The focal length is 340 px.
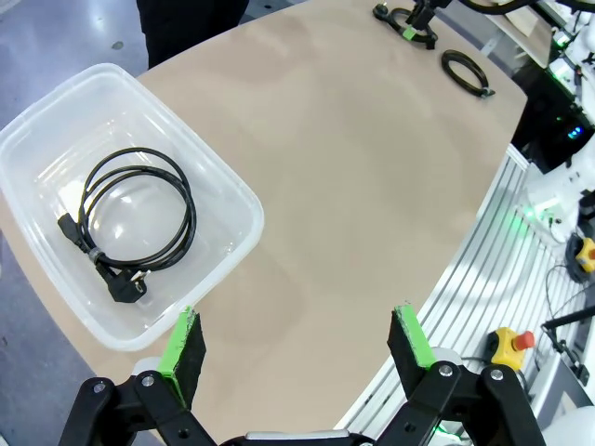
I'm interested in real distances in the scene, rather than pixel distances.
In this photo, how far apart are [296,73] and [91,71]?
0.360 meters

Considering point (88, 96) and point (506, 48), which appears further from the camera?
point (506, 48)

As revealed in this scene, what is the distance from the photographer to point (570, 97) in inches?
47.01

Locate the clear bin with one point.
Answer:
[233,190]

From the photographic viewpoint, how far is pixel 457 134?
626mm

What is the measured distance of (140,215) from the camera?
16.12 inches

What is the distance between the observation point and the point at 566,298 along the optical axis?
740 mm

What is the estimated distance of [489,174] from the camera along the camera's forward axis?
23.91 inches

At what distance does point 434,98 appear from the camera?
0.653m

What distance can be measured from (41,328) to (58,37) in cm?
183.7

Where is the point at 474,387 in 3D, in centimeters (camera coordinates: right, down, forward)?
(5.8, 5.1, 9.1)

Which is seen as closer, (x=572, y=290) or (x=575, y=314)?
(x=575, y=314)

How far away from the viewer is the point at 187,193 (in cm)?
40.0

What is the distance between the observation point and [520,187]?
83.9 cm

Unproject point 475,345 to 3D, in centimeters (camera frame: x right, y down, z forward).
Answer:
(38.2, 24.6, 62.0)

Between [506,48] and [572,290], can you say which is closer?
[572,290]

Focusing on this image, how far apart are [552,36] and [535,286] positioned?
5.616 ft

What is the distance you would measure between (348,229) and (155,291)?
275 mm
